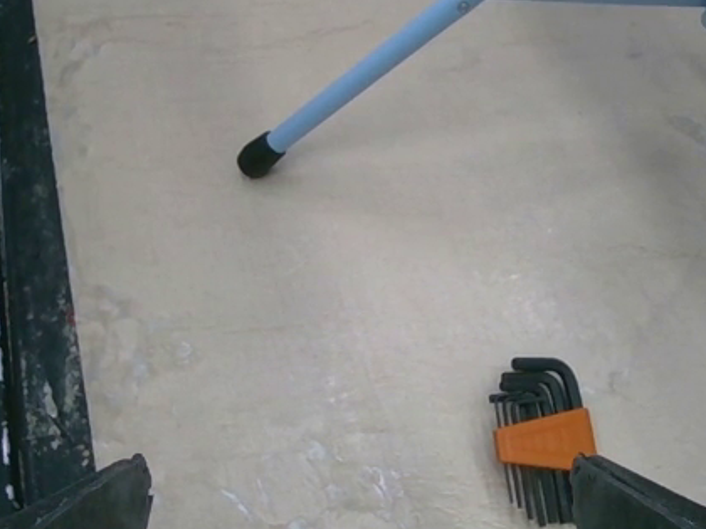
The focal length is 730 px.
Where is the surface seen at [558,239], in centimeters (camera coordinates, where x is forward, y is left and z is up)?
(40.3, -11.4, 1.4)

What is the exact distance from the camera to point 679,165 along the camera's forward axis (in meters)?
0.424

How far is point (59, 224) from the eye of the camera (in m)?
0.429

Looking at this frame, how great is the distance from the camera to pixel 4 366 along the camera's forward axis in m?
0.381

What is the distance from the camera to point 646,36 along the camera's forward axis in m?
0.478

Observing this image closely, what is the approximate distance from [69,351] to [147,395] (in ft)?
0.169

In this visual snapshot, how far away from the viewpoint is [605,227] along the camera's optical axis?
1.328 ft

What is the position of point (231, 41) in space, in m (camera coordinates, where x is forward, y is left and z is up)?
(0.496, 0.081, 0.149)

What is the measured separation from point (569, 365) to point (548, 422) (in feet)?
0.140

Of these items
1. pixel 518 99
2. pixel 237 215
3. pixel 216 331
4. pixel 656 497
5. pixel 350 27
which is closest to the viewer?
pixel 656 497

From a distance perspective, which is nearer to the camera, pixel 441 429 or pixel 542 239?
pixel 441 429

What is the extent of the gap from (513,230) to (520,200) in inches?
0.85

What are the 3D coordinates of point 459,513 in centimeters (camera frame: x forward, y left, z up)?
(33.1, -4.9, -11.5)

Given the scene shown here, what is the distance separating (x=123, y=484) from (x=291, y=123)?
0.993ft

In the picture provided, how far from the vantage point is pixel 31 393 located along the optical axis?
0.375 m

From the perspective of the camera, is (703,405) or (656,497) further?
(703,405)

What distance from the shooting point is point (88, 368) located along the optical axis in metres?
0.380

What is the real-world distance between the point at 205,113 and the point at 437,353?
0.216 metres

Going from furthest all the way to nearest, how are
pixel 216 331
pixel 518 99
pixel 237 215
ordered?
pixel 518 99
pixel 237 215
pixel 216 331

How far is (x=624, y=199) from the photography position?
414 millimetres

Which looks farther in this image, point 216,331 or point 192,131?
point 192,131

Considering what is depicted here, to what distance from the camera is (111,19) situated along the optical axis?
51.3cm

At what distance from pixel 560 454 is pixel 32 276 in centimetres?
29.7
